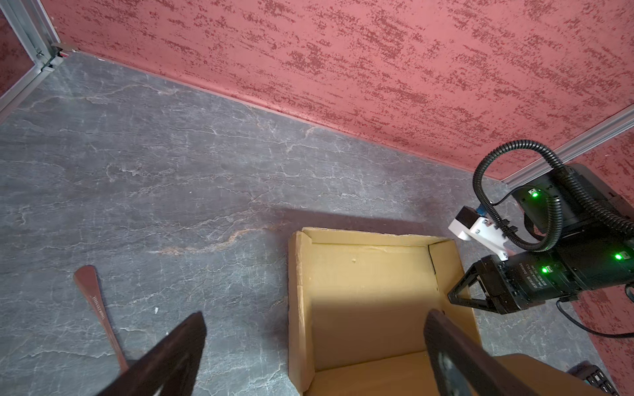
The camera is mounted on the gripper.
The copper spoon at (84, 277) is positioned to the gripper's left.
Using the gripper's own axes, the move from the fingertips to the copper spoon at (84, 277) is 253 mm left, 97 mm down and 119 mm forward.
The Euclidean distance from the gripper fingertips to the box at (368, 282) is 293 mm.
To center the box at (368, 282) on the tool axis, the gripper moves 88 mm right and 193 mm down.
